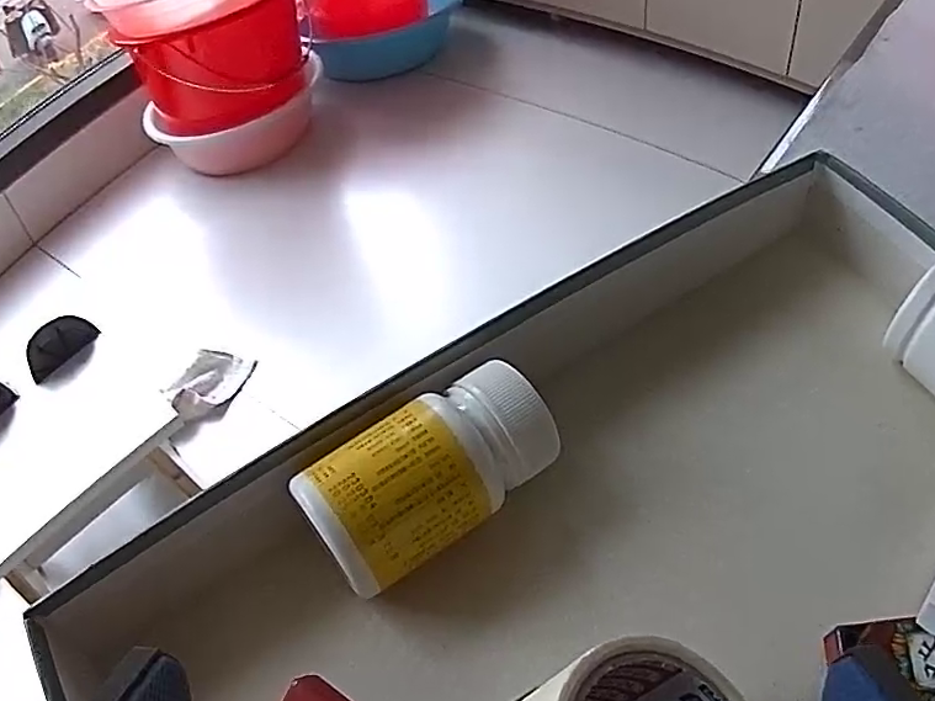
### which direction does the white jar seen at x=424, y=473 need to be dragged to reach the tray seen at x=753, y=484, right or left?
Right.

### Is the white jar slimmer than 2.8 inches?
Yes.

